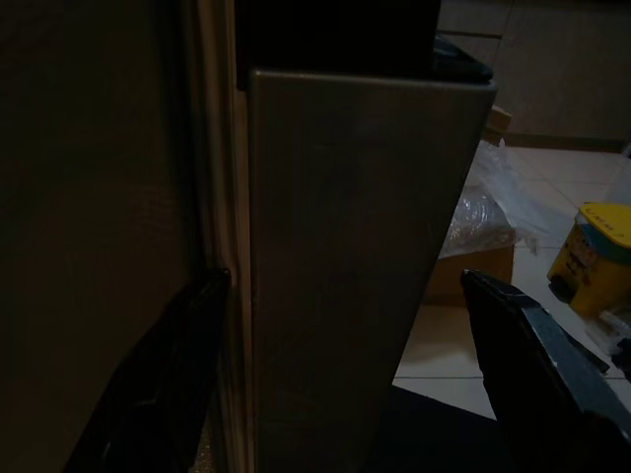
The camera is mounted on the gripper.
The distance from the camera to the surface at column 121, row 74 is 69 millimetres.
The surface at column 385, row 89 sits 65 millimetres from the camera.
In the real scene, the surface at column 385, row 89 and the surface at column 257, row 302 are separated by 60 millimetres, point to point.
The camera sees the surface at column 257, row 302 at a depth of 100 millimetres.
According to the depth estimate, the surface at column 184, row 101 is 75 millimetres from the camera.
